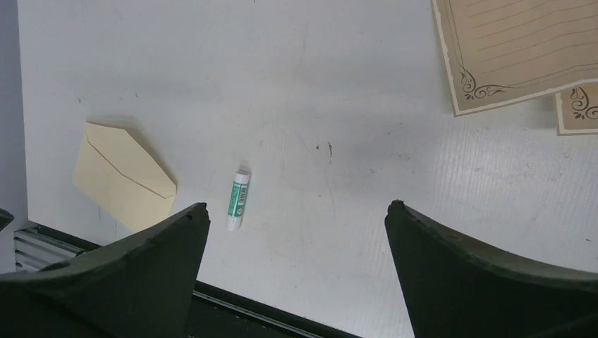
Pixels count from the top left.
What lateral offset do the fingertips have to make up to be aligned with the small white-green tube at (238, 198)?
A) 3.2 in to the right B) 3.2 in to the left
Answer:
B)
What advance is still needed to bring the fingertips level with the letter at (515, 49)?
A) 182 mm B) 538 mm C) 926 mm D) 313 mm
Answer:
A)
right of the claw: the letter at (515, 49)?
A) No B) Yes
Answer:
B)
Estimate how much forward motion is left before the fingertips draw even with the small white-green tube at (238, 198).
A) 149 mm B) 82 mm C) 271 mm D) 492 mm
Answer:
A)
